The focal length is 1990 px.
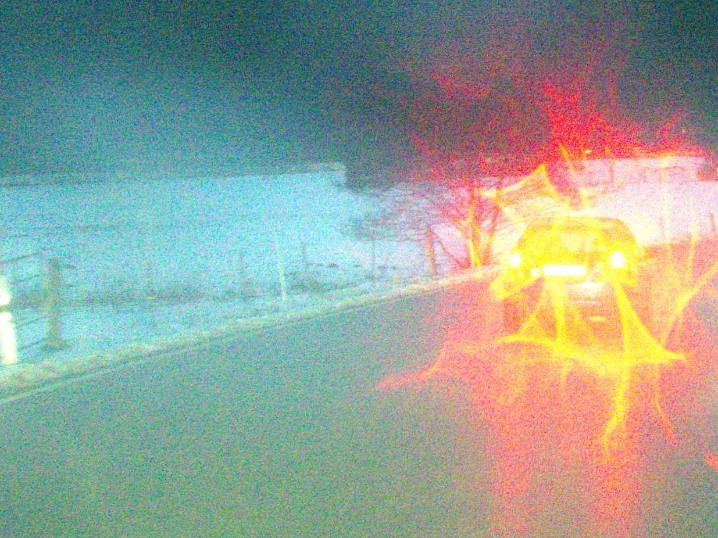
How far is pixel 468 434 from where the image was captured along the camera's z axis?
14.5 meters

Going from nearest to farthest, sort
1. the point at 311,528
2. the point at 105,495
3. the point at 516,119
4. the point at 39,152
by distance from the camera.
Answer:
the point at 311,528, the point at 105,495, the point at 39,152, the point at 516,119

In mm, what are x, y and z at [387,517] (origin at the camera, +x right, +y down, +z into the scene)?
(150, 1290, 10421)

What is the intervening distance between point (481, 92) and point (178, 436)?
54.8 m

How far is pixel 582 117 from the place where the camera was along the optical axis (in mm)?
66920

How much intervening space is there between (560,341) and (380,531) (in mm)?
14462

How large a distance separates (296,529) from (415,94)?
188ft

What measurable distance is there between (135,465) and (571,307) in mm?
12320

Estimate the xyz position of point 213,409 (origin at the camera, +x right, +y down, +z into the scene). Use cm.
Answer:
(-115, 111, 1586)

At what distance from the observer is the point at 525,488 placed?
1152cm

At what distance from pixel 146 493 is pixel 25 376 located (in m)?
8.38

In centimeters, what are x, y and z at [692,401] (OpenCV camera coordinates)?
(285, 113, 1695)

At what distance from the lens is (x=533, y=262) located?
2420 centimetres

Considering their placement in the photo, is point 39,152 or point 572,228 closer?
point 39,152

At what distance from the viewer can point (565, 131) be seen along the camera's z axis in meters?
65.7

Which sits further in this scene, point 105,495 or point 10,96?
point 10,96

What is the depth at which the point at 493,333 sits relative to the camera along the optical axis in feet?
79.6

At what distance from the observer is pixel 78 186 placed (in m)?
19.1

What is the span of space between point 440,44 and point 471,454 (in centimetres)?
5440

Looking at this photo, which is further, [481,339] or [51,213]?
[481,339]

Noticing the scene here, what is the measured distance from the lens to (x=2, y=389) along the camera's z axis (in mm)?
17509

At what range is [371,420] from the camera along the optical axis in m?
15.4

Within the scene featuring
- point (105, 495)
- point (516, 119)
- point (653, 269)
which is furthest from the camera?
point (516, 119)
